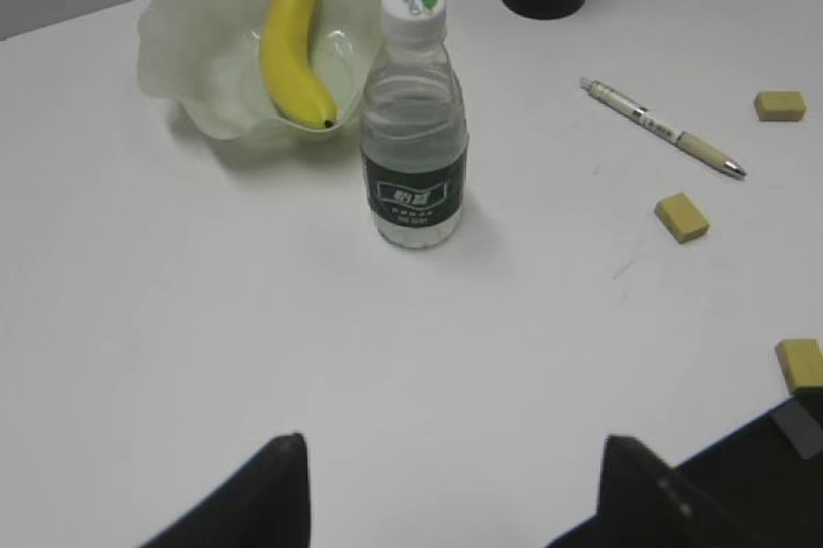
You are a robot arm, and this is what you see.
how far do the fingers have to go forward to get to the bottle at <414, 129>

around 10.7 inches

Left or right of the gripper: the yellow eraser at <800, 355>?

right

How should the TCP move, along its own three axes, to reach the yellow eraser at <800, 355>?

right by 8.3 inches, down by 4.0 inches, forward by 10.4 inches

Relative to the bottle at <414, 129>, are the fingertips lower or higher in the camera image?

lower

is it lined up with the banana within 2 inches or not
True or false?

false

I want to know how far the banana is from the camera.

around 18.4 inches

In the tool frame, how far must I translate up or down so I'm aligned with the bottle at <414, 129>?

up by 1.2 inches

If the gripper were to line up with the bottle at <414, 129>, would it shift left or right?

left

